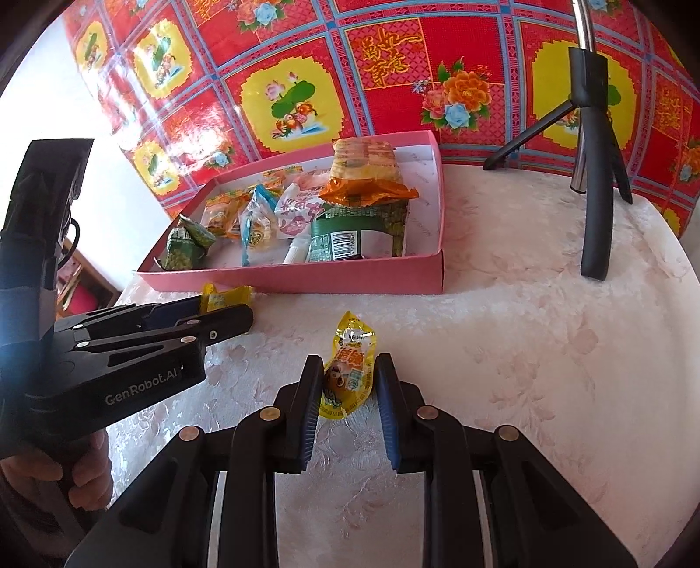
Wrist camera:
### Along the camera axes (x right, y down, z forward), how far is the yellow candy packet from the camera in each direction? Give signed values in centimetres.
-8.2, 0.3, 16.3

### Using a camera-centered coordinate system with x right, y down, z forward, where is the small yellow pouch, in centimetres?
-0.1, 3.5, 10.9

